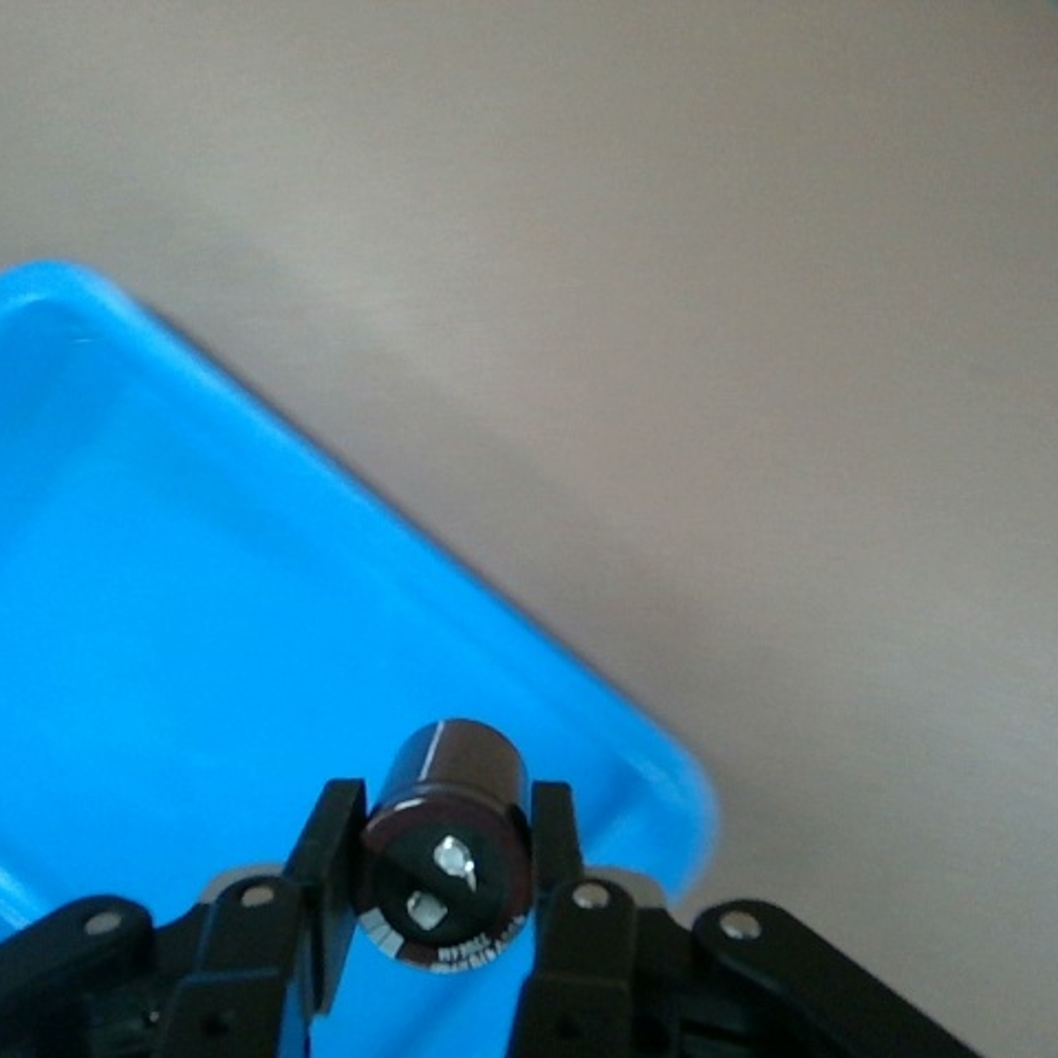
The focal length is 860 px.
Width across the capacitor at pixel (444, 865), please.

Probably around 26 millimeters.

In the real world, how long is the capacitor at pixel (444, 865)?

Around 45 millimeters long.

Estimate depth: the blue tray at pixel (102, 618).

Somewhere near 348 millimeters.

